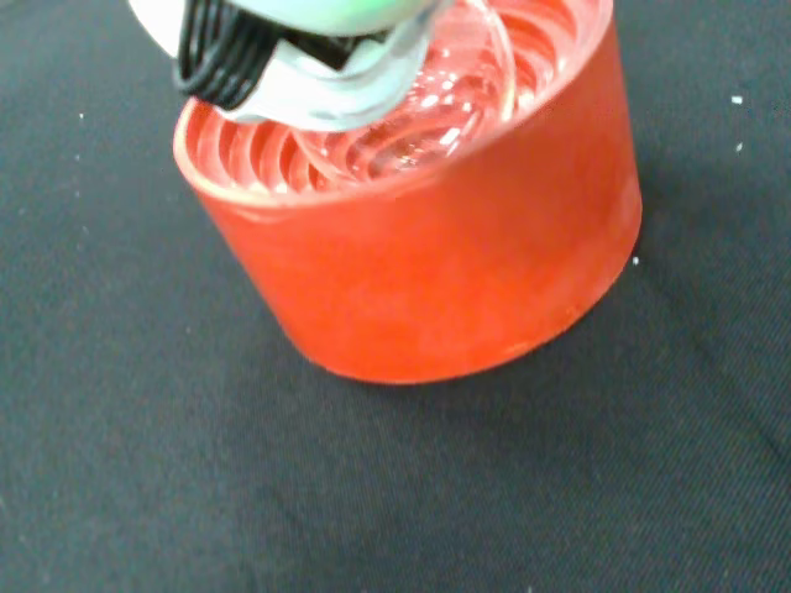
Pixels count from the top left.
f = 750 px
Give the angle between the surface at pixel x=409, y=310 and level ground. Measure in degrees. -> around 87 deg
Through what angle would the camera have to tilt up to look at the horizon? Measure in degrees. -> around 43 deg
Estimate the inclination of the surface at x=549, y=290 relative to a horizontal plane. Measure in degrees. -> around 86 deg
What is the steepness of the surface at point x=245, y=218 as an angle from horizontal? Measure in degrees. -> around 85 deg
